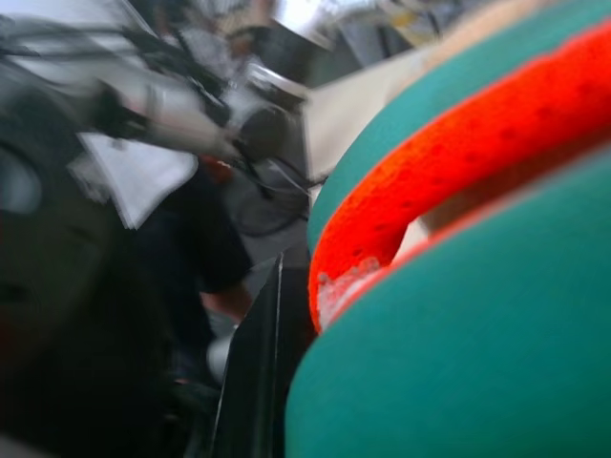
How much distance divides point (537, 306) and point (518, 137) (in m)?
0.023

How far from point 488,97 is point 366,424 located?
45 millimetres

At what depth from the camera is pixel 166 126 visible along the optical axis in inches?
13.23

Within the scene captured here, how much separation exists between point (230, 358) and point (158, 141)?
12.51 inches

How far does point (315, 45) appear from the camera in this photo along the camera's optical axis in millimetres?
358

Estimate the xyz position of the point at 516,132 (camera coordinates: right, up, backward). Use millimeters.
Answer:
(29, 13, -50)

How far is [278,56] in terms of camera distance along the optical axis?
1.174ft

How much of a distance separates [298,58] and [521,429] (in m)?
0.368

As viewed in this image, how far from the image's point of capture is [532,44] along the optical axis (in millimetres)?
50

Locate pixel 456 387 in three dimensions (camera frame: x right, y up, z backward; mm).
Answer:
(19, -19, -44)

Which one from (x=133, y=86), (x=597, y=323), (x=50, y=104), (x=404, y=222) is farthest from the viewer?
(x=133, y=86)

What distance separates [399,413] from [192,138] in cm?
34.6

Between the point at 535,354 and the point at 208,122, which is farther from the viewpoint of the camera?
the point at 208,122

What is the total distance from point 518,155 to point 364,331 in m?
0.033

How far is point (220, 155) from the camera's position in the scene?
0.380 m

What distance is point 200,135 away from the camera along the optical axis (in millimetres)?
357

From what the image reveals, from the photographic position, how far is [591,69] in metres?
0.044

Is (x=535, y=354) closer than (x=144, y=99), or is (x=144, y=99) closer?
(x=535, y=354)

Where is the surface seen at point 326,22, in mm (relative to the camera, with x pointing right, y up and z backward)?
(24, 195, -353)

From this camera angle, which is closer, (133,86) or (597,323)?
(597,323)

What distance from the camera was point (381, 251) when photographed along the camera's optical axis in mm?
63

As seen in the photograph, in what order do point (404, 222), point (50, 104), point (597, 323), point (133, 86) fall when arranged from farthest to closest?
point (133, 86), point (50, 104), point (404, 222), point (597, 323)

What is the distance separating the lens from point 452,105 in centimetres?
5.3
